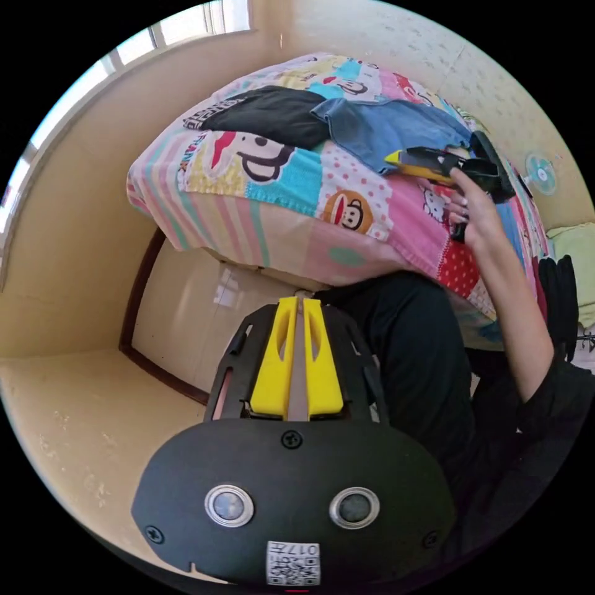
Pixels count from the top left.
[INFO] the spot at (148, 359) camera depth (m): 0.809
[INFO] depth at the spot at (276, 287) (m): 0.835
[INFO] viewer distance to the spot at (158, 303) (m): 0.834
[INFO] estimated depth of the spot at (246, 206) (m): 0.247
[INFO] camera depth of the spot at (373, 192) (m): 0.221
